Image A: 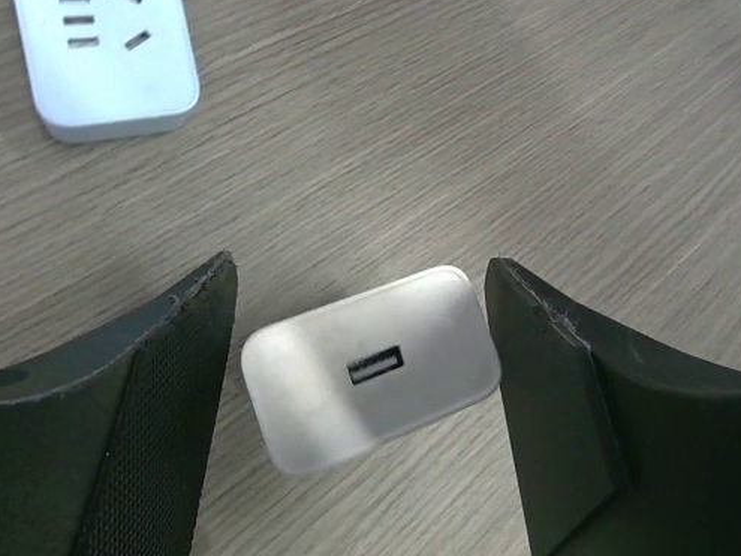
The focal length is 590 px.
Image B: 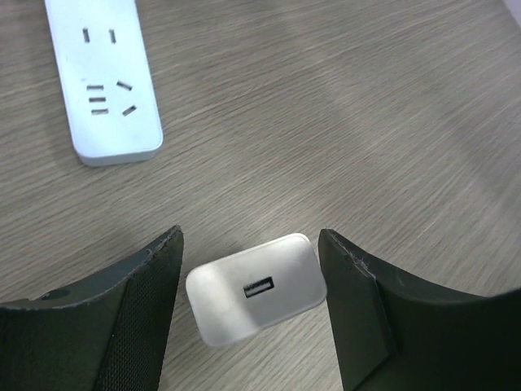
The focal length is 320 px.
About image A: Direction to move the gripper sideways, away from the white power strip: right.
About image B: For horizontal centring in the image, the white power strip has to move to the right.
